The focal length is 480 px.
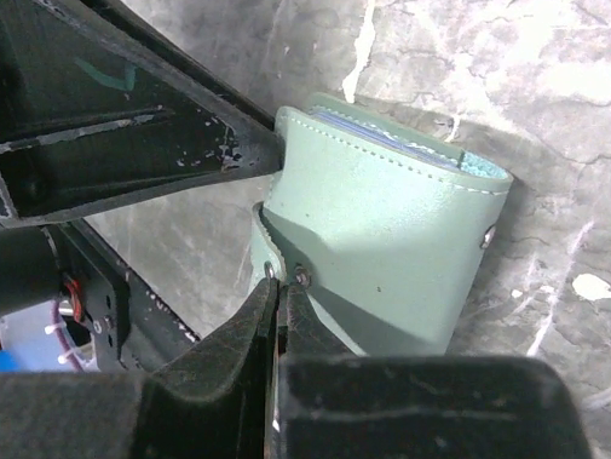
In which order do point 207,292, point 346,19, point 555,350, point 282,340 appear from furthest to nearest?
point 207,292
point 346,19
point 555,350
point 282,340

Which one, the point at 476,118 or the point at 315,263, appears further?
the point at 315,263

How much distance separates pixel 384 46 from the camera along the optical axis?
0.14 m

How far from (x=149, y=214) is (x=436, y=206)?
19.3 centimetres

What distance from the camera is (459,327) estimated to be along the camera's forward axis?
143mm

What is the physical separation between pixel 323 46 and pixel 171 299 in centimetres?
17.8

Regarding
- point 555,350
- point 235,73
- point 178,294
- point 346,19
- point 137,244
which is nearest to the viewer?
point 555,350

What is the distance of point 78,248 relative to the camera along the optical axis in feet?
1.09

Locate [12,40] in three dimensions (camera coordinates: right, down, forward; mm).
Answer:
(-78, -50, 124)

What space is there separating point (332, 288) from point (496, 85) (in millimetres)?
73

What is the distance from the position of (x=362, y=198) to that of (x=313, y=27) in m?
0.06

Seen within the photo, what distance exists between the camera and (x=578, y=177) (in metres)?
0.11

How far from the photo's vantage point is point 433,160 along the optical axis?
123 mm

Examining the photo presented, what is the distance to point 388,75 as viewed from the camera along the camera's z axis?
0.14 metres

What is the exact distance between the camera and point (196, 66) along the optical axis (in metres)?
0.15

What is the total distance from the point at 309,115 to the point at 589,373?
4.04 inches

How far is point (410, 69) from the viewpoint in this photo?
0.440 feet

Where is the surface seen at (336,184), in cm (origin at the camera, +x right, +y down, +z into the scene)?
(0.9, -1.3, 13.8)

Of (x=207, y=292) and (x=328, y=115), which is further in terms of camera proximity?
(x=207, y=292)

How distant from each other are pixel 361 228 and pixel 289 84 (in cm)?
6.5

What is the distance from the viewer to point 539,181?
11.7 centimetres

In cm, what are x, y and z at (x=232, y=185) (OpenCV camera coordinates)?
(-3.1, -1.9, 20.6)

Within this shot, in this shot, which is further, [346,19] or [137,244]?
[137,244]
